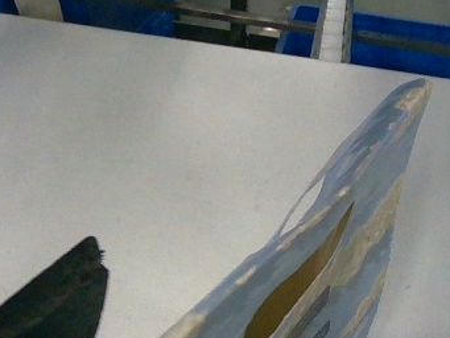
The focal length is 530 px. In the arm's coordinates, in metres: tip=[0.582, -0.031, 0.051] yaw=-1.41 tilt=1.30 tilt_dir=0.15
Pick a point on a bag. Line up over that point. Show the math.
Bag: at (318, 337)
Going straight down, the gripper lands at: (297, 325)
Error right in the image ≈ 0.008 m
Error up in the image ≈ 0.008 m (as if seen from straight overhead; perspective puts the point's pixel below the landing spot)
Image right, in the arm's axes = (cos(yaw), sin(yaw)) = (cos(-1.41), sin(-1.41)) = (0.160, -0.987)
Image up, in the arm's axes = (-sin(yaw), cos(yaw)) = (0.987, 0.160)
Move = error right * image right + error up * image up = 0.008 * (0.160, -0.987) + 0.008 * (0.987, 0.160) = (0.009, -0.007) m
Goal = tip + move = (0.582, -0.031) + (0.009, -0.007) = (0.591, -0.038) m
Distance to move = sqrt(0.009^2 + (-0.007)^2) = 0.011 m
Lined up already (within 0.02 m)? 0.011 < 0.02, so yes
